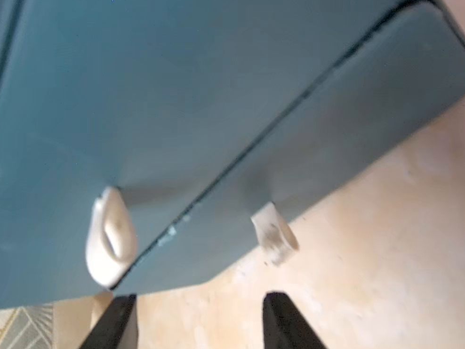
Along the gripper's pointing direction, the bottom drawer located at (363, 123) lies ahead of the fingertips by 43mm.
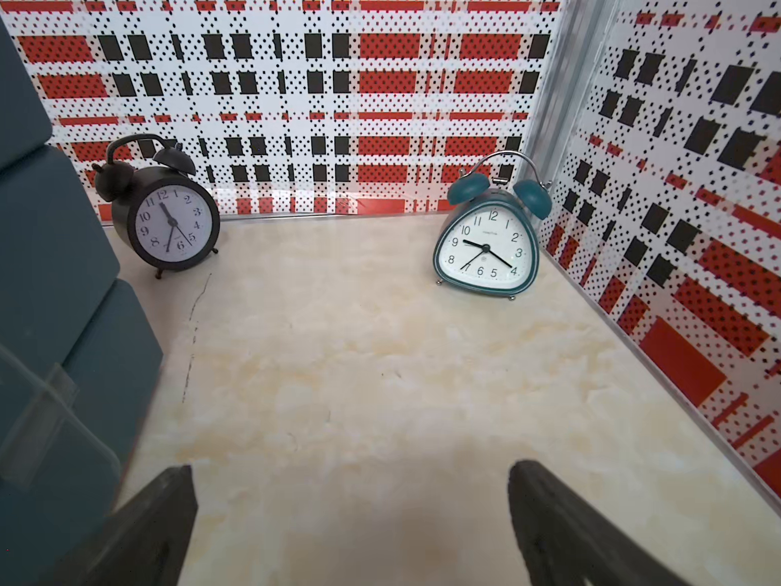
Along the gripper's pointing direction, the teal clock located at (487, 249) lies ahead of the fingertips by 216mm.
